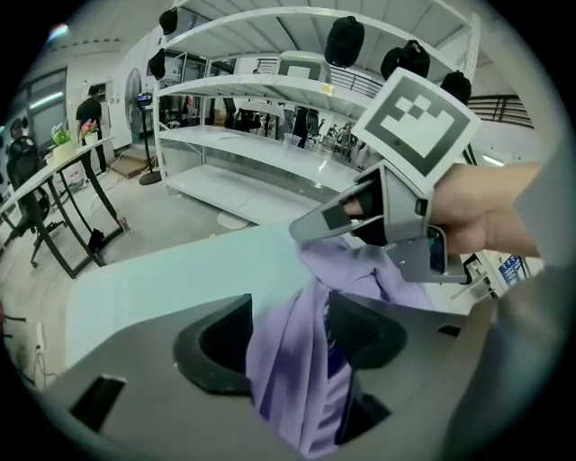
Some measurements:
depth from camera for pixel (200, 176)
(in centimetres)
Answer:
122.4 centimetres
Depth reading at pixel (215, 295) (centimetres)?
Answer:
12.5 centimetres
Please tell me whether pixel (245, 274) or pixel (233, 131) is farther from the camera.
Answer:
Pixel (233, 131)
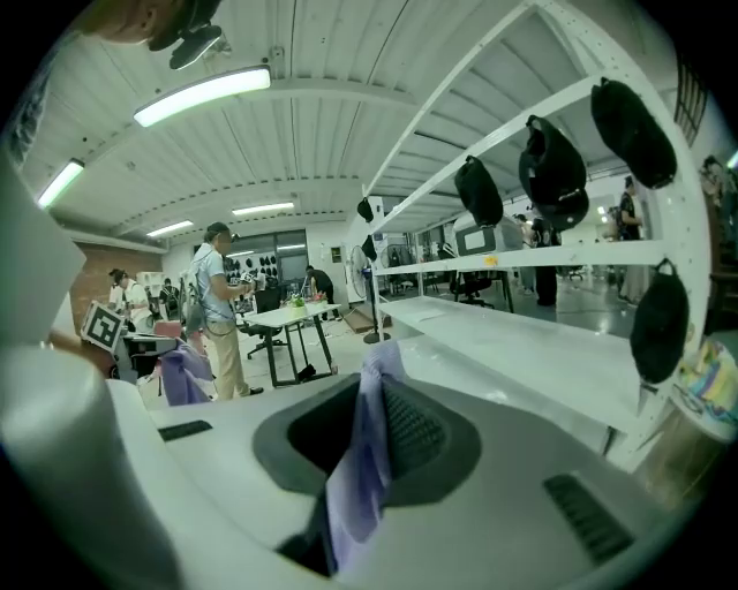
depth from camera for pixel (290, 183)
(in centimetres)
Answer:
265.7 centimetres
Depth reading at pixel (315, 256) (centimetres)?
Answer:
443.3 centimetres
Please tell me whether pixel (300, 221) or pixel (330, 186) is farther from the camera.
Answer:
Pixel (300, 221)
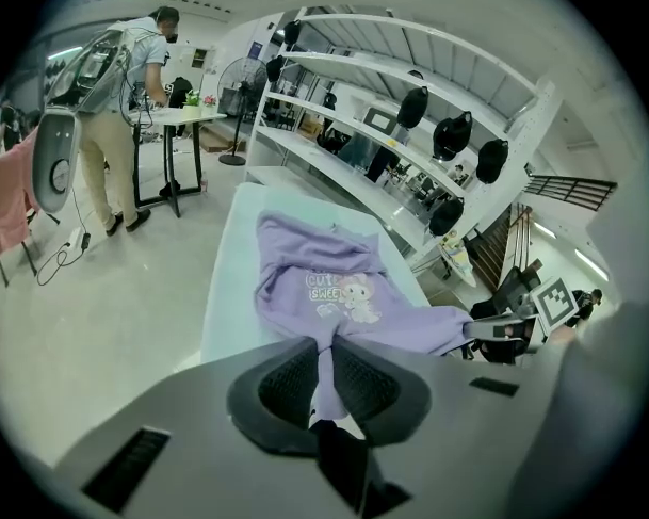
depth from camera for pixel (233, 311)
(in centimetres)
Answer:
23.8 centimetres
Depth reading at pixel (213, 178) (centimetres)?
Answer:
149.3 centimetres
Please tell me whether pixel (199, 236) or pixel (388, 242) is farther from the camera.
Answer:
Pixel (199, 236)
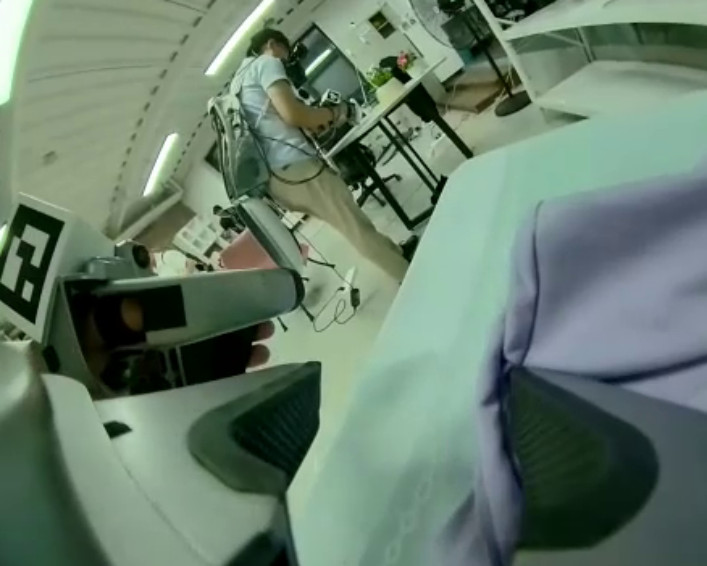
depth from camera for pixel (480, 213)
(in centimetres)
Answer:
22.9 centimetres
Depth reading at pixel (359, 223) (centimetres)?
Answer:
110.5 centimetres
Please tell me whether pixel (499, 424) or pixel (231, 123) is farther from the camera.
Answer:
Pixel (231, 123)
